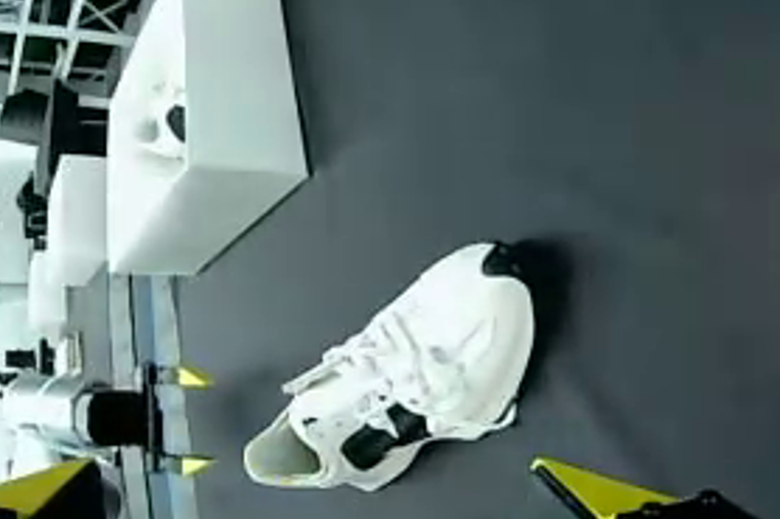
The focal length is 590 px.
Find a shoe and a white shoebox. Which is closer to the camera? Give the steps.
Shoe: at (433, 371), depth ≈ 35.0 cm
White shoebox: at (209, 49), depth ≈ 62.7 cm
Comparison: 35.0 < 62.7
Closer to the camera: shoe
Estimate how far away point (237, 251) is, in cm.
80.4
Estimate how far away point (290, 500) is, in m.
0.66
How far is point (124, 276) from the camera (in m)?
1.42
